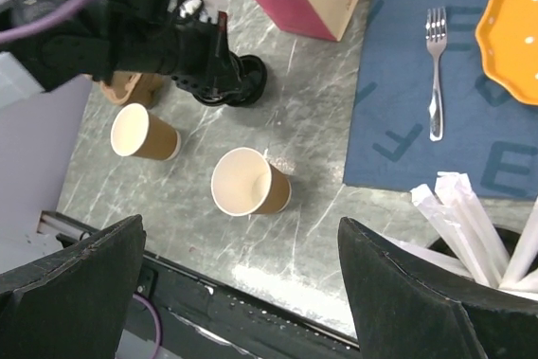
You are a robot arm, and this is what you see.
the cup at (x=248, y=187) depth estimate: 54.6 centimeters.
